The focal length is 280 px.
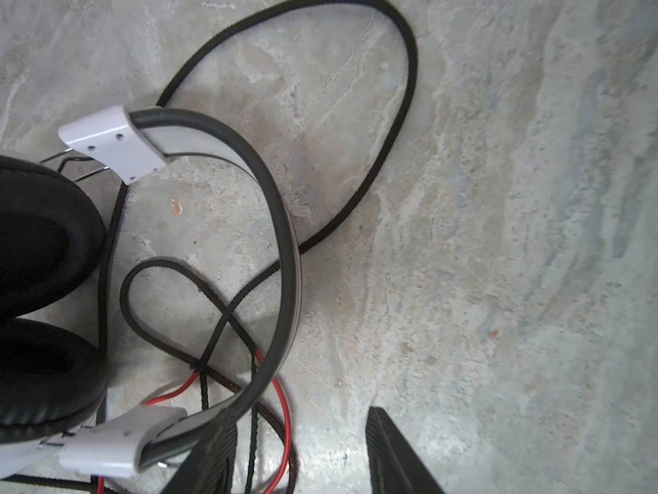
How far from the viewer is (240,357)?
16.5cm

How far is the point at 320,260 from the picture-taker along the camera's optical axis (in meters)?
0.163

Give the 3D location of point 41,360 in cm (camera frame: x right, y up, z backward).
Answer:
(-17.4, -6.3, -14.5)

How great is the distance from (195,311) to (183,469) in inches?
4.84

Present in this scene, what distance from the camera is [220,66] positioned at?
0.597 feet

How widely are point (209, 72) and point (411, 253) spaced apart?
6.63 inches

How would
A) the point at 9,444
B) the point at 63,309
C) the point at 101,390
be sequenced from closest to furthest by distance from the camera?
the point at 9,444 → the point at 101,390 → the point at 63,309

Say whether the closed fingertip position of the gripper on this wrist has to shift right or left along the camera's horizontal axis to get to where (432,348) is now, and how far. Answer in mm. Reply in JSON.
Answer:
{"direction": "right", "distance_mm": 65}

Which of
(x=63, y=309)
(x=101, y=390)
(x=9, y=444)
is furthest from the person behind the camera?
(x=63, y=309)

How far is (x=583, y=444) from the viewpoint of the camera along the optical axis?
139 mm

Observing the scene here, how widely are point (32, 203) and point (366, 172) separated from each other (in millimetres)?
181

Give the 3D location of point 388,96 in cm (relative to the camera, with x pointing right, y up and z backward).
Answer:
(3.2, 7.8, -16.5)

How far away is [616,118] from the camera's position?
0.149 meters

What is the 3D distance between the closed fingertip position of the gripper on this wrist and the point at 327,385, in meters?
0.070

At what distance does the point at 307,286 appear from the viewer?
16.3 centimetres

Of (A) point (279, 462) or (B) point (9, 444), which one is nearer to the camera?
(B) point (9, 444)

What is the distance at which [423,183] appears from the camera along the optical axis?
0.159 m

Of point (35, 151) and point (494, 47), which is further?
point (35, 151)

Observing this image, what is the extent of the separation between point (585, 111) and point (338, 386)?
0.177m

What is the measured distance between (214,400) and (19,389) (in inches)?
3.77

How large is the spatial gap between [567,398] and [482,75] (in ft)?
0.508

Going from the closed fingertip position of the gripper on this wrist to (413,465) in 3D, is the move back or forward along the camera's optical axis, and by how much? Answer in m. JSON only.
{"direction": "back", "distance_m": 0.024}

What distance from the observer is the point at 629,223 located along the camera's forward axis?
0.145 m

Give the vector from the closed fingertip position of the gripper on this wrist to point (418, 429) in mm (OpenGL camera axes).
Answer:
(58, -35, -59)

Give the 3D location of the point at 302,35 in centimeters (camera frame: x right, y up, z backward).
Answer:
(-1.8, 11.9, -17.5)

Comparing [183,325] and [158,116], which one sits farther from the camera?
[183,325]

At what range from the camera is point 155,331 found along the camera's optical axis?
6.91 inches
